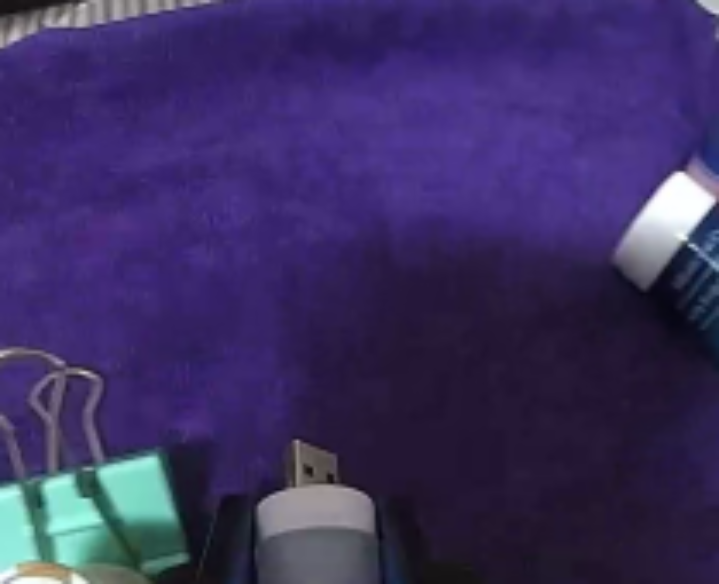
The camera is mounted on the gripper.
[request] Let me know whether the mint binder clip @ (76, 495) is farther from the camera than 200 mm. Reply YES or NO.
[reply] NO
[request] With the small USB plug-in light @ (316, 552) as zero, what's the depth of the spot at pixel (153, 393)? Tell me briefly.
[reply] Roughly 38 mm.
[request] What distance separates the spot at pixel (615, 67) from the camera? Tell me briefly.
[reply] About 239 mm.
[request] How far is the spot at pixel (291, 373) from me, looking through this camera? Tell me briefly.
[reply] Looks like 148 mm.
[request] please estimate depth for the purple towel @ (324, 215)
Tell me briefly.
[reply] About 179 mm.
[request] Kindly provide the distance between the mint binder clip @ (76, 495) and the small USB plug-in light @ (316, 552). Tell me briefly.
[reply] About 46 mm apart.
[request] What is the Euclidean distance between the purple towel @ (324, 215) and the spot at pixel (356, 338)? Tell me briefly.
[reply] roughly 41 mm
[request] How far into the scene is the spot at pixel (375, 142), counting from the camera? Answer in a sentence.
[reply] Its depth is about 200 mm.
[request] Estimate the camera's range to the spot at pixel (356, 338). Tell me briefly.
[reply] Estimated at 156 mm.
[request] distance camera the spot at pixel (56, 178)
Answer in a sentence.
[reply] The depth is 173 mm.
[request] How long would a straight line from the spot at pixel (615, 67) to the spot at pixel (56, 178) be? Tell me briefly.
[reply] About 215 mm apart.
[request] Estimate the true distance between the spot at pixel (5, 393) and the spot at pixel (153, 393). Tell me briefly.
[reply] Around 38 mm, point to point.
